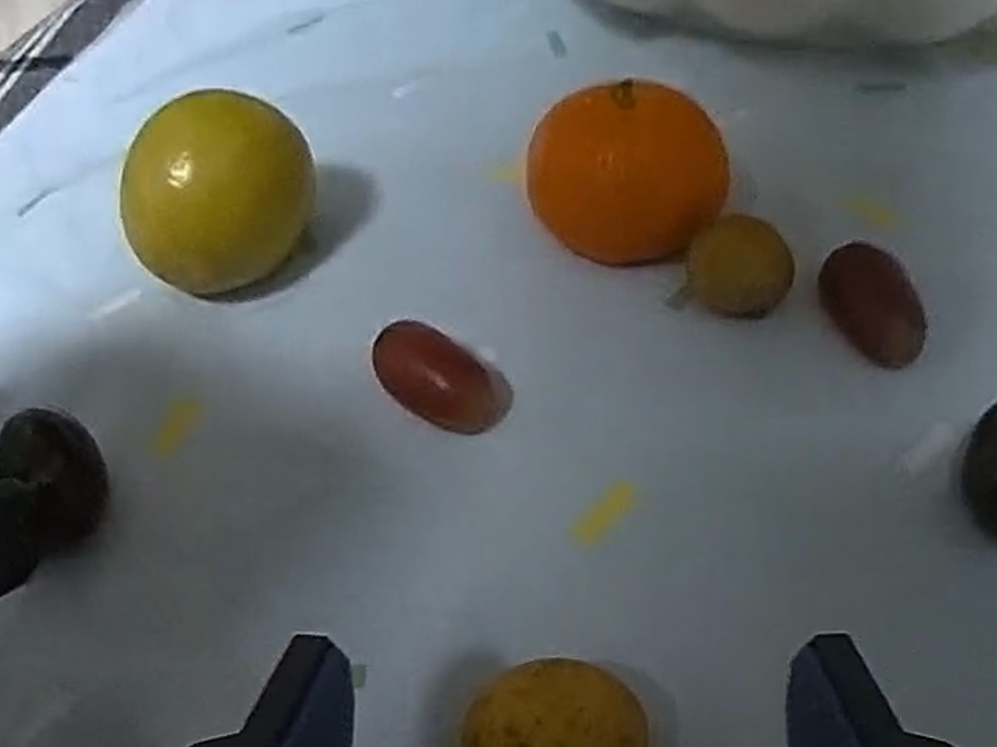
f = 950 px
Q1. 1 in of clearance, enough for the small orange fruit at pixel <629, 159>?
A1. No.

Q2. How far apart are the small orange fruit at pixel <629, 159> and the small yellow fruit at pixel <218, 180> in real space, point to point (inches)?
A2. Approx. 3.6 in.

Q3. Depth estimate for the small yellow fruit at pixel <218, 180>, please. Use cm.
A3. Approx. 19.5 cm.

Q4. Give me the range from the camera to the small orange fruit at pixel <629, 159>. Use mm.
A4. Approx. 203 mm.

